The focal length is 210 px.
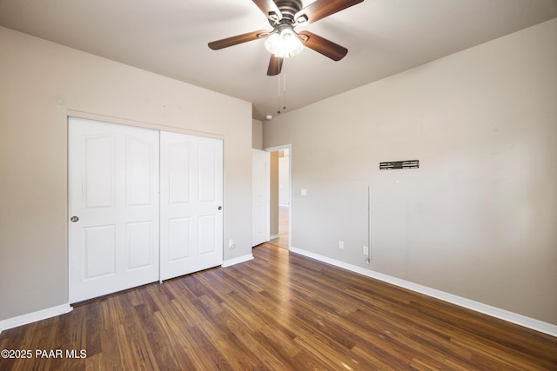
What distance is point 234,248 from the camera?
3.61m

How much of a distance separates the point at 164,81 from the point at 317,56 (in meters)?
2.06

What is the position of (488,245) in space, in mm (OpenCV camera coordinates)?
(2183, 624, 2211)

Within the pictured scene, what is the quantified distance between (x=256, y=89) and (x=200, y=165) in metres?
1.45

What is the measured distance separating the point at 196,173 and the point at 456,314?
3591 millimetres

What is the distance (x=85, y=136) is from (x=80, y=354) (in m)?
2.10

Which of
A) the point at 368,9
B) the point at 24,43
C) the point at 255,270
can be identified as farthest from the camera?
the point at 255,270

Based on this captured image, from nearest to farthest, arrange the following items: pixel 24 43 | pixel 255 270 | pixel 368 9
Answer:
pixel 368 9, pixel 24 43, pixel 255 270

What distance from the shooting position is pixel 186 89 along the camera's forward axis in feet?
10.2

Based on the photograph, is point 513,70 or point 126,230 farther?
point 126,230

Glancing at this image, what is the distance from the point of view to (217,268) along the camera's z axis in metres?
3.40

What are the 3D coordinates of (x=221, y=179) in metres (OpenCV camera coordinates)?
(-0.93, -0.10, 3.49)

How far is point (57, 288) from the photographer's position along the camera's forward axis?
7.27ft

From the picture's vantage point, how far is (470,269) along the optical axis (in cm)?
231

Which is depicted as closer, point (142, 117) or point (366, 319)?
point (366, 319)

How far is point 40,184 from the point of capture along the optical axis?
2.14 meters

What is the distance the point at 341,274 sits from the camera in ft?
10.4

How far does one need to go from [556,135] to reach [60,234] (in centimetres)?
488

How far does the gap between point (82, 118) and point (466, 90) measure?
425 centimetres

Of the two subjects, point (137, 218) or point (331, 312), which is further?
point (137, 218)

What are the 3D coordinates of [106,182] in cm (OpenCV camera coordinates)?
(-203, -3, 252)

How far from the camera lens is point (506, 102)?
212 centimetres

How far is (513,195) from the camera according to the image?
2088mm
